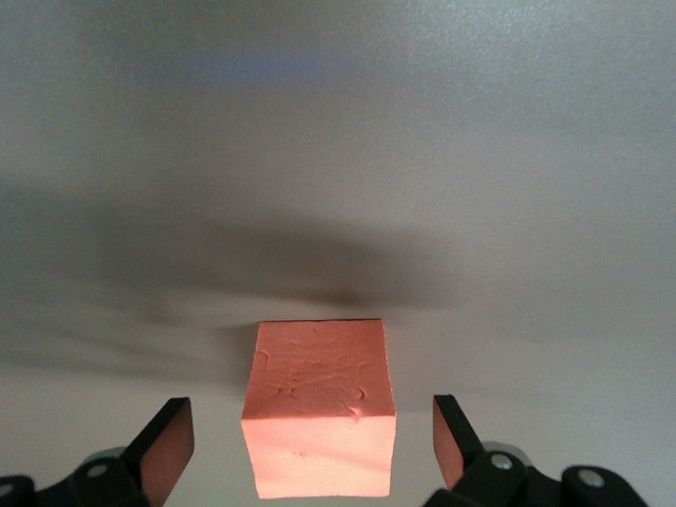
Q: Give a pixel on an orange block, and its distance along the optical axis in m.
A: (322, 424), 0.163 metres
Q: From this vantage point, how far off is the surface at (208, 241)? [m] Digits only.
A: 0.184
